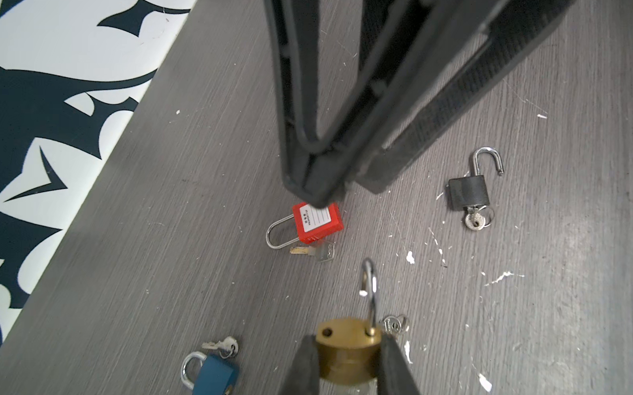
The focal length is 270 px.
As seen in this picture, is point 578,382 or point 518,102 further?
point 518,102

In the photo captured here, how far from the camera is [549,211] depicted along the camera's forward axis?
21.1cm

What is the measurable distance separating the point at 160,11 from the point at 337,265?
0.607m

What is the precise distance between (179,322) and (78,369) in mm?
149

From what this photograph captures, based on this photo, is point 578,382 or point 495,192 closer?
point 578,382

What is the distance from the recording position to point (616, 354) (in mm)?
165

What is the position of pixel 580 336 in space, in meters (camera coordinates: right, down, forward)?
(0.200, 0.099, 0.177)

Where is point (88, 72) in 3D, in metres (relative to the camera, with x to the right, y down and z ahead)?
(-0.376, -0.195, 0.495)

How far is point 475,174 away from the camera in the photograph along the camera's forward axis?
247mm

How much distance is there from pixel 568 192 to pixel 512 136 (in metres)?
0.069

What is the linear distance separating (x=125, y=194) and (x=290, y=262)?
31.0cm

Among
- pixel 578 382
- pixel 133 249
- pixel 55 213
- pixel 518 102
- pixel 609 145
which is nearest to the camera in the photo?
pixel 578 382

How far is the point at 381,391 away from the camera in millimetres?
78

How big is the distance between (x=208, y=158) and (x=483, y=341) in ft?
1.275

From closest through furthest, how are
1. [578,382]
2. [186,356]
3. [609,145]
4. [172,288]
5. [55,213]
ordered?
1. [578,382]
2. [609,145]
3. [186,356]
4. [172,288]
5. [55,213]

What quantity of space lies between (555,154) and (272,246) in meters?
0.293

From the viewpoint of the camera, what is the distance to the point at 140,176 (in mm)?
447

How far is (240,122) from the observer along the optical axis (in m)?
0.404

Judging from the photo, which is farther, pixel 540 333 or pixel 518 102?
pixel 518 102

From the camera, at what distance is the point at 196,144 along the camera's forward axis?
423 millimetres

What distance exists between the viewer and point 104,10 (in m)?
0.501

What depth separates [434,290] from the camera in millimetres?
227

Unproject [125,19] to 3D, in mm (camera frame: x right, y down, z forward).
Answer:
(-339, -299, 527)
